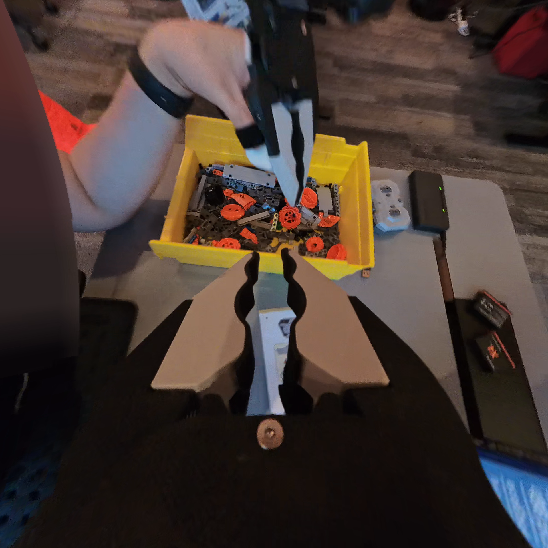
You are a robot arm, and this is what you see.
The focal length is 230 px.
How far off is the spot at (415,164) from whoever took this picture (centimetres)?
145.5 centimetres
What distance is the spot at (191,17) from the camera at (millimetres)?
932 millimetres
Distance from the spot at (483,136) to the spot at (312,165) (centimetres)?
198.1 centimetres
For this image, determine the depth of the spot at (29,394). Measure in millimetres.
282 millimetres
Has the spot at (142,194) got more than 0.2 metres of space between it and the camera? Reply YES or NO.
YES
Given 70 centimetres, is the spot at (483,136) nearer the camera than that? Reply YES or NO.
NO
